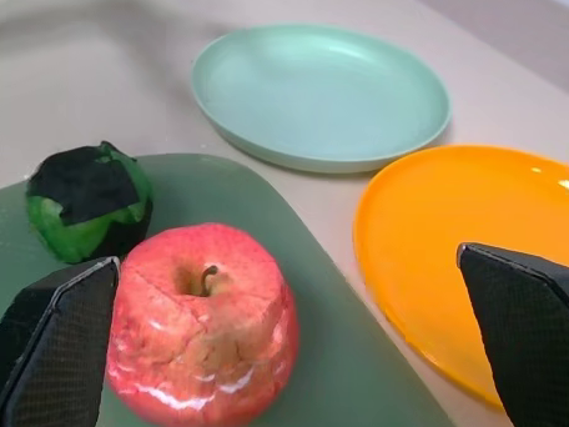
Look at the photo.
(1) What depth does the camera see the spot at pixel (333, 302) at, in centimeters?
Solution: It's 25.4 cm away.
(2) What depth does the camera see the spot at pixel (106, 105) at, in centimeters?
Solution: It's 35.9 cm away.
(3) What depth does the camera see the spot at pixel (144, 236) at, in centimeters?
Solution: It's 24.5 cm away.
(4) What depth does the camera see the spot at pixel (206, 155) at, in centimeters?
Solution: It's 32.9 cm away.
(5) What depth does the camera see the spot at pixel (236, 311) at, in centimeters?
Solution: It's 16.5 cm away.
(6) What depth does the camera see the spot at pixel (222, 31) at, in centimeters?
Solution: It's 47.3 cm away.
